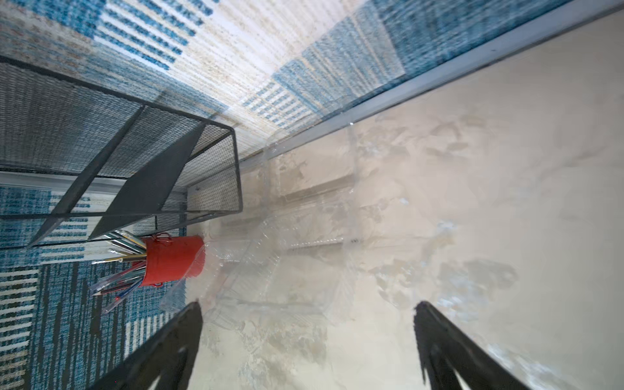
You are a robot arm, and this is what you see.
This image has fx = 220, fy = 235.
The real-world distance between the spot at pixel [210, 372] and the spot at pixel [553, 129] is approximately 61.5 cm.
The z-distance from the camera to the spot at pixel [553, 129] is 18.8 cm.
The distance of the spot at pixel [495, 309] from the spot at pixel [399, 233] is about 10.0 cm.
